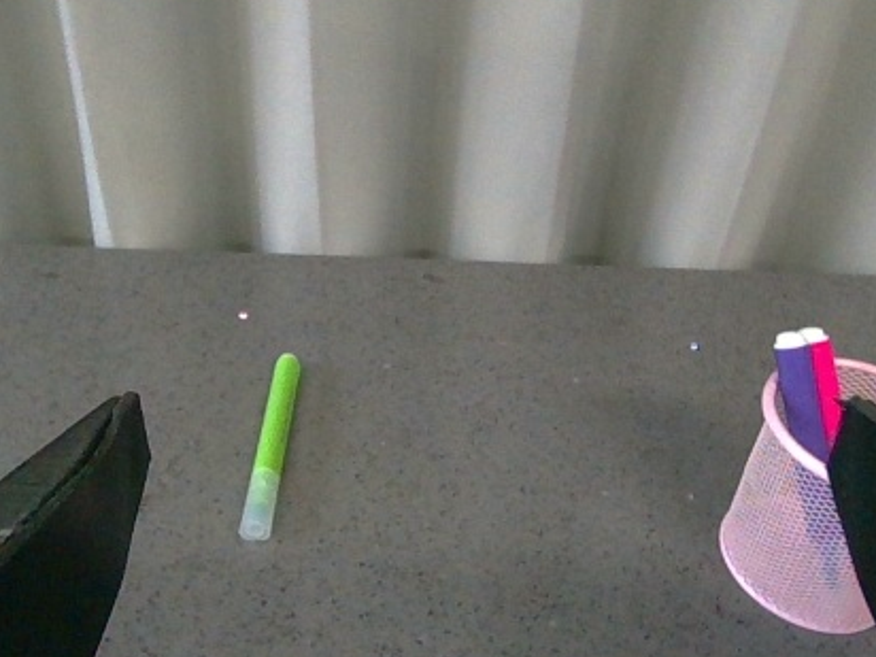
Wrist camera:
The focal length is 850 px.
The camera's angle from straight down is 53 degrees.
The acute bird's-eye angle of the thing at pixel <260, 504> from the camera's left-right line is 90 degrees.
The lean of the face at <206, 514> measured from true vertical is 90 degrees.
